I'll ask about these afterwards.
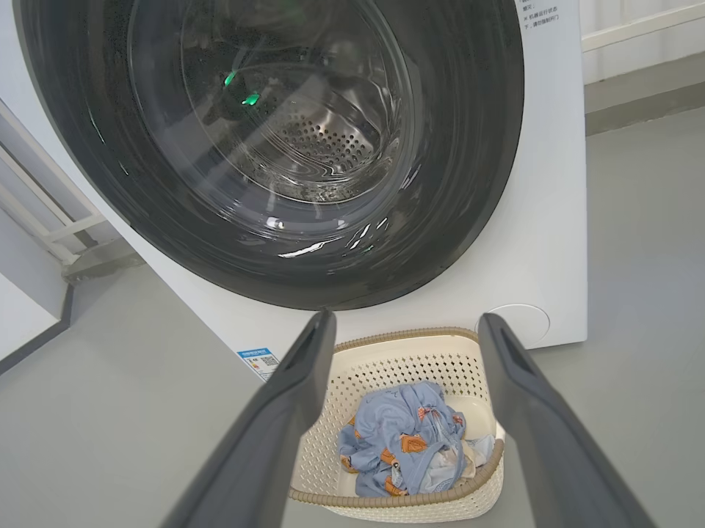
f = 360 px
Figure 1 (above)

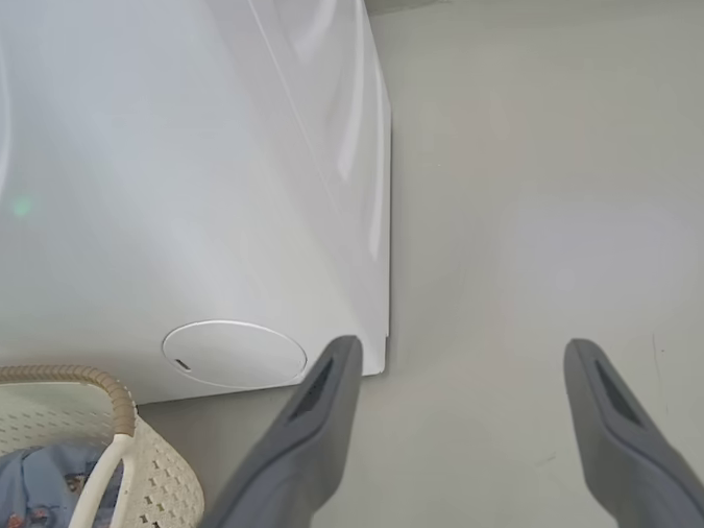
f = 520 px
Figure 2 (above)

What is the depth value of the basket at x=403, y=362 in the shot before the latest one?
53.4 cm
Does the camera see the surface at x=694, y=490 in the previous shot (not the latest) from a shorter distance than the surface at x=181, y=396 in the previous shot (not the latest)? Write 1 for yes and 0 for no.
1
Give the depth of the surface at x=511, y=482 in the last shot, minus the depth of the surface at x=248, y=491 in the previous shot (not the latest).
30.3 cm
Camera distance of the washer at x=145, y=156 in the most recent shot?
26.6 cm
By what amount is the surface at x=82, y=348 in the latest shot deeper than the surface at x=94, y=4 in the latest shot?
20.1 cm
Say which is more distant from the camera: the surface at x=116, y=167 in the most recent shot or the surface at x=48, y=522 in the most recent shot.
The surface at x=48, y=522 in the most recent shot
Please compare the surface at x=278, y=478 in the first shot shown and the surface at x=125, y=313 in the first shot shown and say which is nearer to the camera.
The surface at x=278, y=478 in the first shot shown
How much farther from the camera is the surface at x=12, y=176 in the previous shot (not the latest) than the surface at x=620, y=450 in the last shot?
137.8 cm
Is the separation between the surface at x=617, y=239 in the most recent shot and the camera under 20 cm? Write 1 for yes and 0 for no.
0
